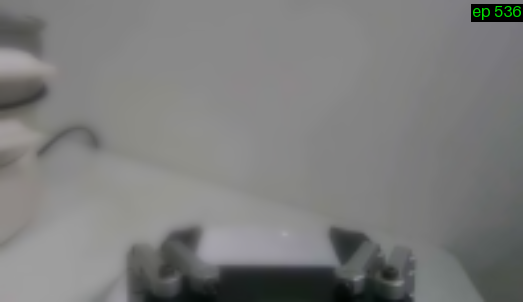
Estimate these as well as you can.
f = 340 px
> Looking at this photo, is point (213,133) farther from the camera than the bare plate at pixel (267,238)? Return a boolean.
true
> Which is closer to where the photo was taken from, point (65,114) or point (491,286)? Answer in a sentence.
Comparing point (65,114) with point (491,286), the nearer to the camera is point (491,286).
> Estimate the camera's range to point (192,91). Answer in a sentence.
The camera sees point (192,91) at a depth of 56.4 cm.
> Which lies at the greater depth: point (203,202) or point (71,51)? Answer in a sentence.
Between point (203,202) and point (71,51), the object deeper in the scene is point (71,51).
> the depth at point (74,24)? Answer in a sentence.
In this image, the depth of point (74,24) is roughly 58.4 cm.
